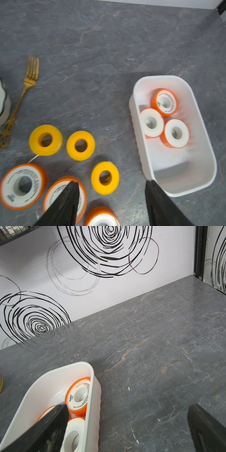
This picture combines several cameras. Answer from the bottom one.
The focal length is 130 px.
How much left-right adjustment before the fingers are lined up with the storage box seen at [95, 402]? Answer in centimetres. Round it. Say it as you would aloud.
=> left six centimetres
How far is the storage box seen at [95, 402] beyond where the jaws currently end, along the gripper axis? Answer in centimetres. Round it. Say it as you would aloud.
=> ten centimetres
